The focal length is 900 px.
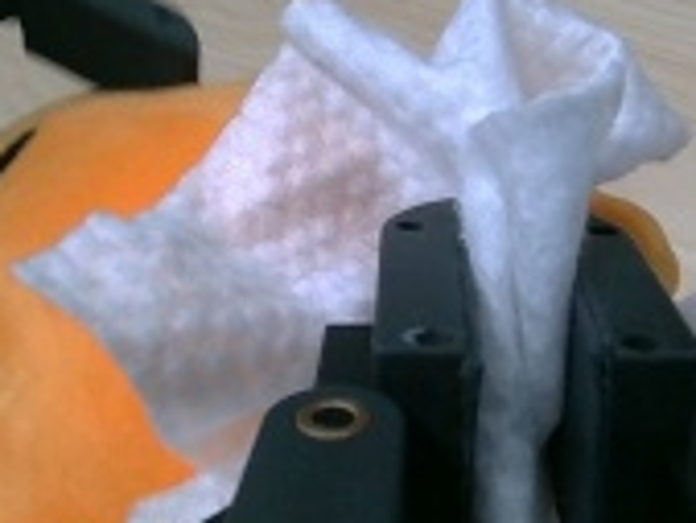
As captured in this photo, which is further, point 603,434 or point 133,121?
point 133,121

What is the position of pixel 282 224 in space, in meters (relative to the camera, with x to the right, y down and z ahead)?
(-0.008, -0.005, 0.112)

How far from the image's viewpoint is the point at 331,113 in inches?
4.74

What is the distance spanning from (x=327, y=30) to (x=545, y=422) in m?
0.063

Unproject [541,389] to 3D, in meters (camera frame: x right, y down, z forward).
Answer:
(0.019, 0.012, 0.086)

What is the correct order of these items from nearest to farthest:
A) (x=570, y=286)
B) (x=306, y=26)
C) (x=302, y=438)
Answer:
1. (x=302, y=438)
2. (x=570, y=286)
3. (x=306, y=26)

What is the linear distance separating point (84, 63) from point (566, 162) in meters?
0.118

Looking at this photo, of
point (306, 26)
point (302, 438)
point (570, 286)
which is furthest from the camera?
point (306, 26)

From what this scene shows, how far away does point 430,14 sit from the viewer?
0.333m

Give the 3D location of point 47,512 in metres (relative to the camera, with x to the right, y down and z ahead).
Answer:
(-0.030, 0.025, 0.095)

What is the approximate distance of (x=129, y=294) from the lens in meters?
0.095

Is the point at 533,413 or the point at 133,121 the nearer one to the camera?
the point at 533,413

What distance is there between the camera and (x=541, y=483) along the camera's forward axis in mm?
88

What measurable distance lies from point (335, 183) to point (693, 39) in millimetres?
192

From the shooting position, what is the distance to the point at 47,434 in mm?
96

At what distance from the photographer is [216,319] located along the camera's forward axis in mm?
96

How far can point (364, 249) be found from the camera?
0.116 m

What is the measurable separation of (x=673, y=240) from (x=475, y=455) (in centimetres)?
14.3

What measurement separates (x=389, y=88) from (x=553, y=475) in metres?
0.052

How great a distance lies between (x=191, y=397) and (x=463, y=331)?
0.108 ft

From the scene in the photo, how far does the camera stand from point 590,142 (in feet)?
0.295

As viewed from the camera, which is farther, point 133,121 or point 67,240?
point 133,121

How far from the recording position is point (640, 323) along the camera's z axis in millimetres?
77
